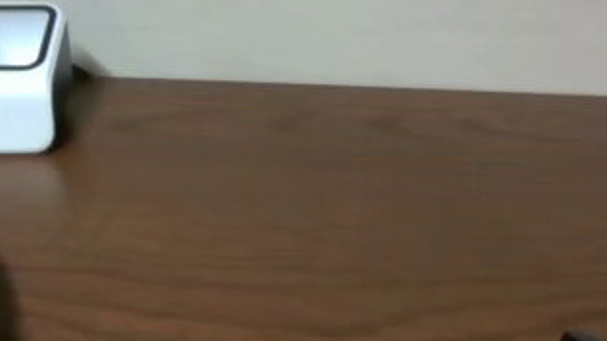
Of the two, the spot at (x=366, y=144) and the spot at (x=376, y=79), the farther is the spot at (x=376, y=79).
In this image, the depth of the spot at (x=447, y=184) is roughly 46.2 centimeters.
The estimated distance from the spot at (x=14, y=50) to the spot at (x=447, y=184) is 35.1 centimeters.
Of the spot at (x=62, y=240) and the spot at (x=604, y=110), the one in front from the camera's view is the spot at (x=62, y=240).
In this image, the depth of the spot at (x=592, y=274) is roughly 38.7 centimeters.
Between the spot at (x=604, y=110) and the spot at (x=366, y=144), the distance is 23.5 centimeters.
